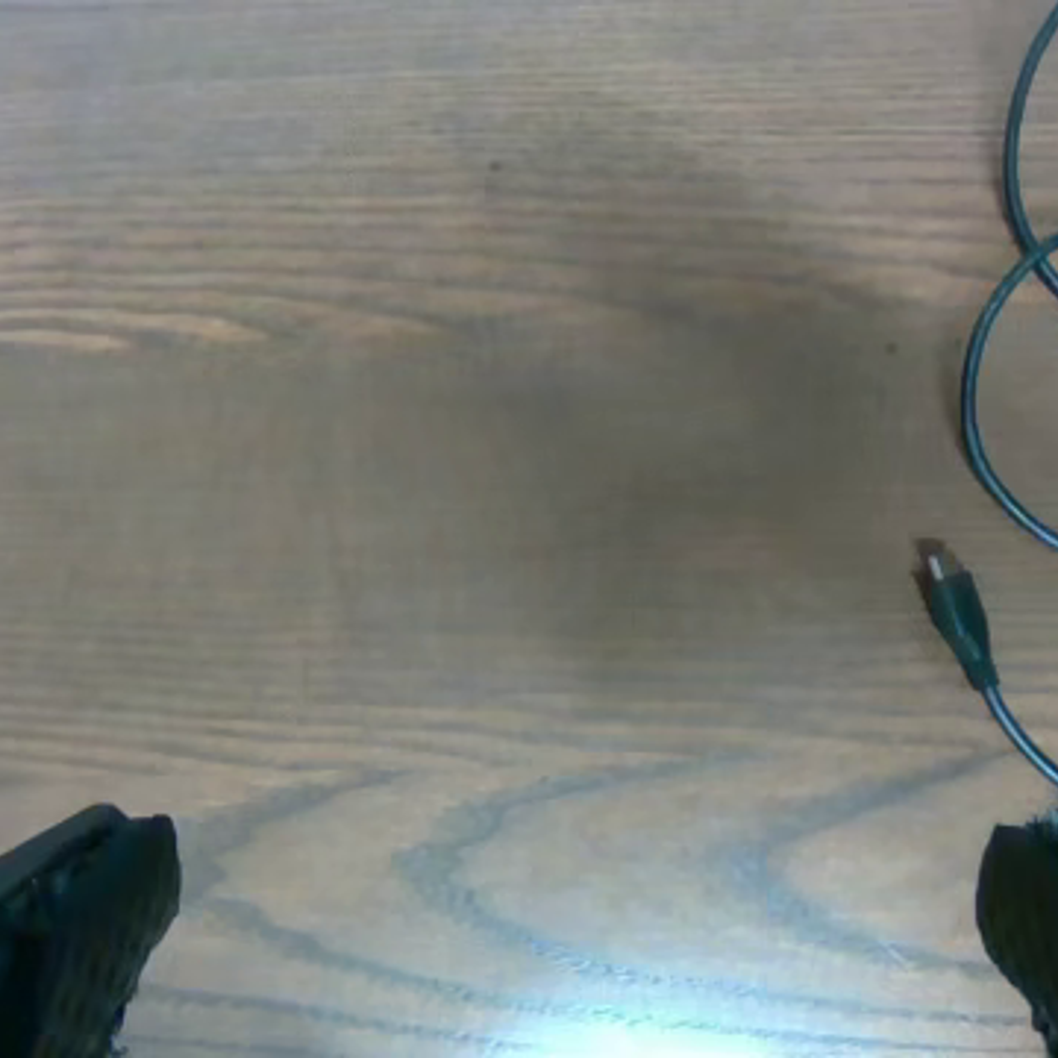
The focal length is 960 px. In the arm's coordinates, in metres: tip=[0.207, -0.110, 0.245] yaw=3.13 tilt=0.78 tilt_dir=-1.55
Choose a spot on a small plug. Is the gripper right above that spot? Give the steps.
Small plug: pixel (953, 603)
Where the gripper would land: (604, 854)
Gap right in the picture ≈ 0.128 m
Gap up in the picture ≈ 0.087 m
Picture right, in the arm's axes = (cos(yaw), sin(yaw)) = (cos(3.13), sin(3.13)) = (-1.000, 0.012)
Picture up, in the arm's axes = (-sin(yaw), cos(yaw)) = (-0.012, -1.000)
Move = gap right * picture right + gap up * picture up = 0.128 * (-1.000, 0.012) + 0.087 * (-0.012, -1.000) = (-0.129, -0.085) m
Target = tip + move = (0.207, -0.110) + (-0.129, -0.085) = (0.078, -0.195) m
Distance to move = sqrt((-0.129)^2 + (-0.085)^2) = 0.154 m
Lined up (within 0.02 m)? 0.154 >= 0.02, so no
